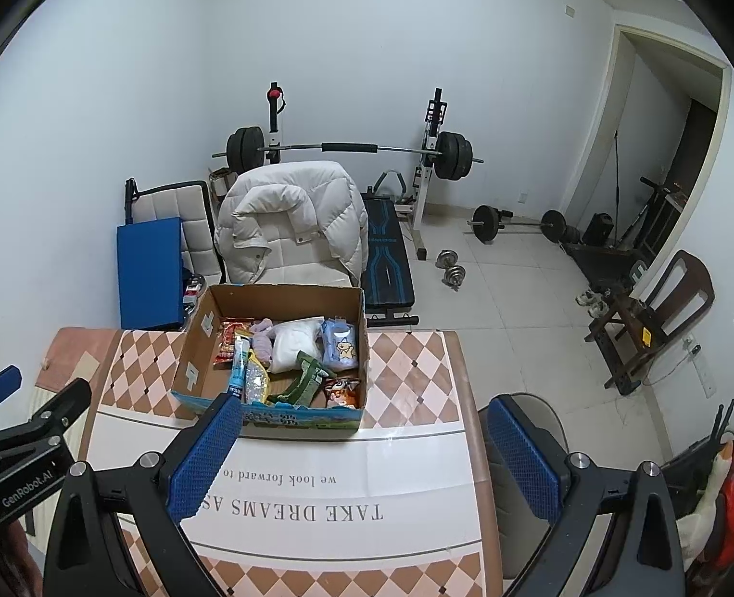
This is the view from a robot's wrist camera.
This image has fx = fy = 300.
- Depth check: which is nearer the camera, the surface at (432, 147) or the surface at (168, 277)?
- Going with the surface at (168, 277).
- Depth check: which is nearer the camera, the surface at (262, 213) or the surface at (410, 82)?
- Going with the surface at (262, 213).
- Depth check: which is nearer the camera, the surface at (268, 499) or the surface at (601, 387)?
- Going with the surface at (268, 499).
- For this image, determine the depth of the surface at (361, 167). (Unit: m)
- Somewhere near 2.00 m.
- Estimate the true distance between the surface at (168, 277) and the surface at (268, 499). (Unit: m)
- Around 0.90 m.
